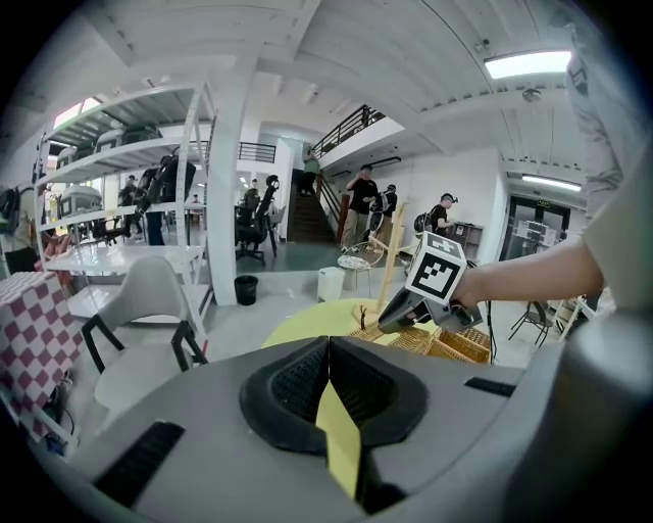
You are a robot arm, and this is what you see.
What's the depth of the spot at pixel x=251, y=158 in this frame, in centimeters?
Estimated at 523.7 centimeters.

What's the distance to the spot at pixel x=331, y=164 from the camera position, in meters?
Close to 4.282 meters.

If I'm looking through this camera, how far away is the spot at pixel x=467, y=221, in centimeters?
Around 219.1 centimeters.

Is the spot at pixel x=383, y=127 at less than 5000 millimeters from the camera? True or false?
True.

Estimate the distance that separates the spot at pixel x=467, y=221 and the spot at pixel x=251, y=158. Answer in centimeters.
About 726.2 centimeters.

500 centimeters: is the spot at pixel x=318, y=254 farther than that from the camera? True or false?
False.

